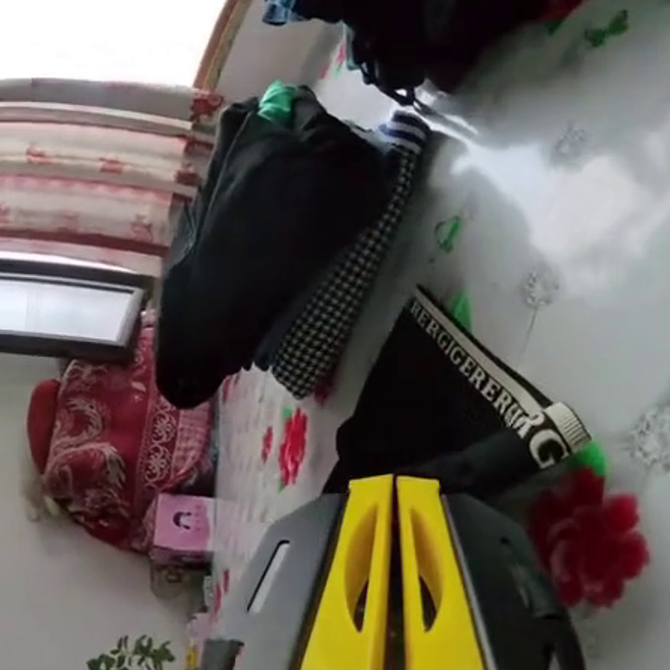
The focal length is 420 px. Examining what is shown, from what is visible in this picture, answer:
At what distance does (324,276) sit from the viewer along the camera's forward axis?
1.913 feet

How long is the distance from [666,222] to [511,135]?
219 millimetres

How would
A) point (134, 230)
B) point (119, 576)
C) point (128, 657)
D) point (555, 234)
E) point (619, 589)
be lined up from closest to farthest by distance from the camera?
point (619, 589)
point (555, 234)
point (128, 657)
point (119, 576)
point (134, 230)

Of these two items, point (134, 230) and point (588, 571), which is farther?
point (134, 230)

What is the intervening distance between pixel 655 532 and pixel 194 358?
516mm

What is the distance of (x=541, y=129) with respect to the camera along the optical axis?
1.160ft

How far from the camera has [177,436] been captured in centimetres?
164.0

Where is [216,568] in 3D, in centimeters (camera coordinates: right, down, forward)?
(-43.3, 77.6, 126.5)

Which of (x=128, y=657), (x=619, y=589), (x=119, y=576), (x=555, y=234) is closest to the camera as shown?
(x=619, y=589)

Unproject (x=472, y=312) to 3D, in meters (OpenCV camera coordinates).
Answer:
(0.121, -0.024, 0.371)

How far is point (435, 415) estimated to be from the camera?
14.02 inches

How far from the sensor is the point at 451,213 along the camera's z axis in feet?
1.50

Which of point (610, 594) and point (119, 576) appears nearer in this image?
point (610, 594)

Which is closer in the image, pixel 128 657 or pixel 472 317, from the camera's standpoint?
pixel 472 317

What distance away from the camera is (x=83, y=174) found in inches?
68.76

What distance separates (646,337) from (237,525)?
110.8 centimetres

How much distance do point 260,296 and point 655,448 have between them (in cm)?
43.5

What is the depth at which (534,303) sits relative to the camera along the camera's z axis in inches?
11.99

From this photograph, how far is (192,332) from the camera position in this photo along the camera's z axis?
50.2cm

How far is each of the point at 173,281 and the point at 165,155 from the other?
164.4cm

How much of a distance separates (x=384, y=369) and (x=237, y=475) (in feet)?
2.90

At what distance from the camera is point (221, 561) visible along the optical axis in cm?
121.0

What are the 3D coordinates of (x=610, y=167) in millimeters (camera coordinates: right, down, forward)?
(192, -140, 270)
